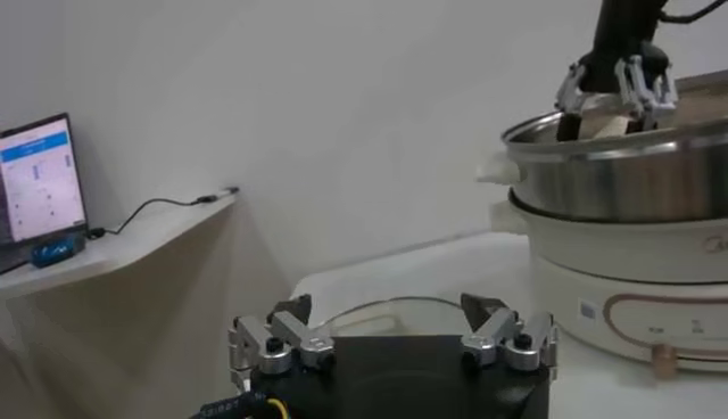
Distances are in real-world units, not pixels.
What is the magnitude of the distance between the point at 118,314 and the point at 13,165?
0.375 m

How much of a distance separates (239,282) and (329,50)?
1.684 ft

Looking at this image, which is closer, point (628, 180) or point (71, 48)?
point (628, 180)

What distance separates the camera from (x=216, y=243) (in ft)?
2.618

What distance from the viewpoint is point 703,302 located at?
0.947 ft

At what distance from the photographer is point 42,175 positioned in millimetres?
740

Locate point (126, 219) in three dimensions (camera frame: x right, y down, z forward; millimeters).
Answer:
(-508, 7, 797)

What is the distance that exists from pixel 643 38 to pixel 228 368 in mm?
952

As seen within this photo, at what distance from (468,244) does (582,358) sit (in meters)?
0.358

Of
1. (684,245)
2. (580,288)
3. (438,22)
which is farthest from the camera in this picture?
(438,22)

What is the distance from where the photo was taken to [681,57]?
0.626m

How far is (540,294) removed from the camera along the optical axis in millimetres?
426

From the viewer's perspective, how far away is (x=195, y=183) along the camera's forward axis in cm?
76.7

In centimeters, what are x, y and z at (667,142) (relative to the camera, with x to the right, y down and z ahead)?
(21.7, -5.2, 26.6)

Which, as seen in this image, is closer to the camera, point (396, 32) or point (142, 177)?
point (396, 32)

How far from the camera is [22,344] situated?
0.907 meters

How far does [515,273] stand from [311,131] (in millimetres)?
443

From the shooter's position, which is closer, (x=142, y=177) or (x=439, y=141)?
(x=439, y=141)

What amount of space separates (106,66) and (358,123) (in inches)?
19.70

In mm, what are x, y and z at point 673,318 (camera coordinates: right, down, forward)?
(252, 83, 302)

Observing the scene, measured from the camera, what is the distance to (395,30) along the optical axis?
665mm

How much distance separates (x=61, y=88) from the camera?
2.411 feet

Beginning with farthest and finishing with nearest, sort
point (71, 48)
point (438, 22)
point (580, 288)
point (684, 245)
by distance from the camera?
point (71, 48) → point (438, 22) → point (580, 288) → point (684, 245)
